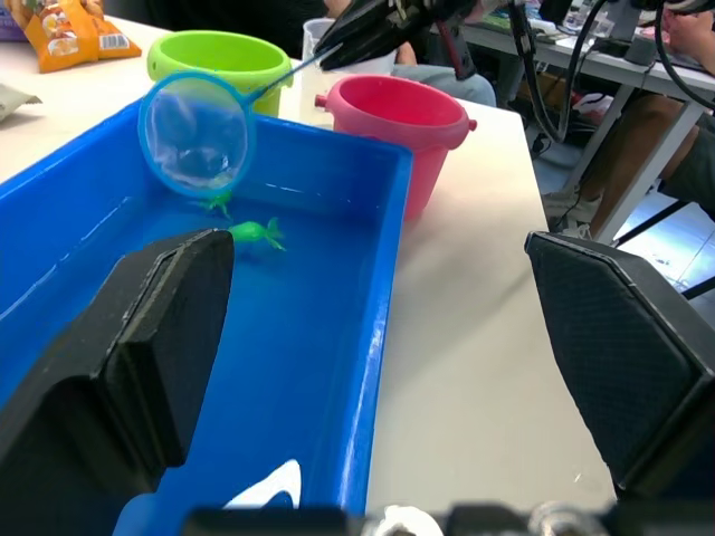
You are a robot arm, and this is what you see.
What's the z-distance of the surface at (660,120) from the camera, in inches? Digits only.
48.1

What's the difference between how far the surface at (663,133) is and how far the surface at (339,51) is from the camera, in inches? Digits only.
34.2

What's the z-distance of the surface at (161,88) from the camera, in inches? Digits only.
9.8

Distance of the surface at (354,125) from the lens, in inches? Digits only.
11.9

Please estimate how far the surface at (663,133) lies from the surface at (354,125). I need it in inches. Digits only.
47.7

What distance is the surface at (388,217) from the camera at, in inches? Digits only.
8.5

